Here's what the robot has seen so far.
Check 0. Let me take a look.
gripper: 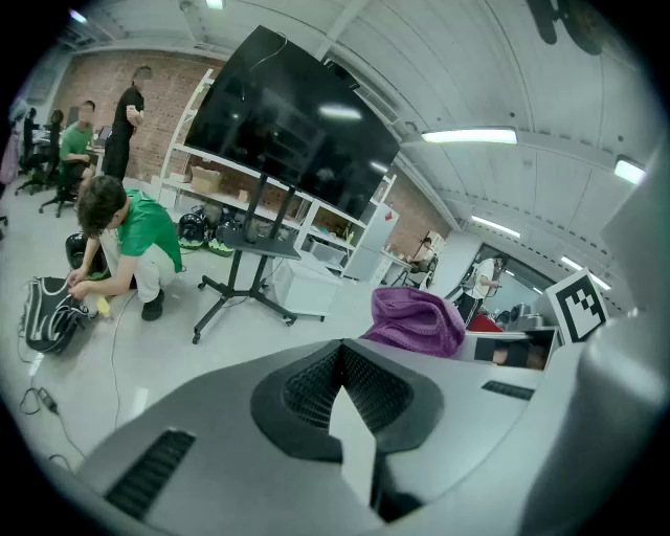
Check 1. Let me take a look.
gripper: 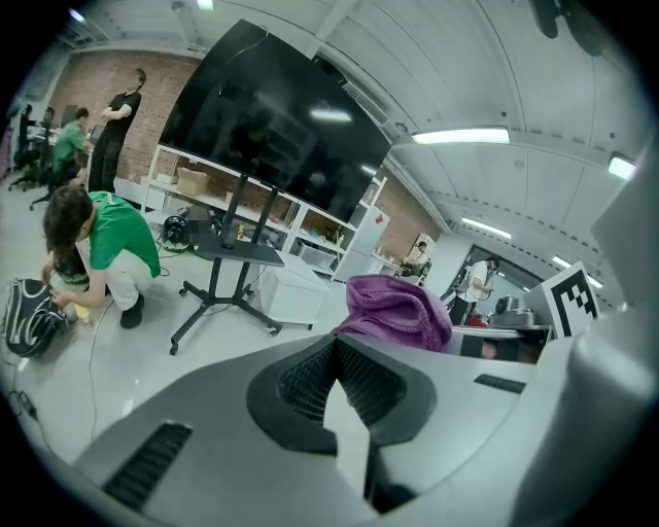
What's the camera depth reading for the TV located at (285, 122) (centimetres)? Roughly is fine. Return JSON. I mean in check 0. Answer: {"estimate_cm": 64}
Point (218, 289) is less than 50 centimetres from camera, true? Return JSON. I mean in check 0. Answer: {"estimate": false}
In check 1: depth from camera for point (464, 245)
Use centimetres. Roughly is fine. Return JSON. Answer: {"estimate_cm": 433}
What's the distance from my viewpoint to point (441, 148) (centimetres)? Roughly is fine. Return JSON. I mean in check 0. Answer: {"estimate_cm": 218}
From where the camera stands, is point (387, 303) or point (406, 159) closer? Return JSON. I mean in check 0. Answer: {"estimate": "point (387, 303)"}
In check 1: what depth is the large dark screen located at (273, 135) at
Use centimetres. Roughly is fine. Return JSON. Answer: {"estimate_cm": 63}
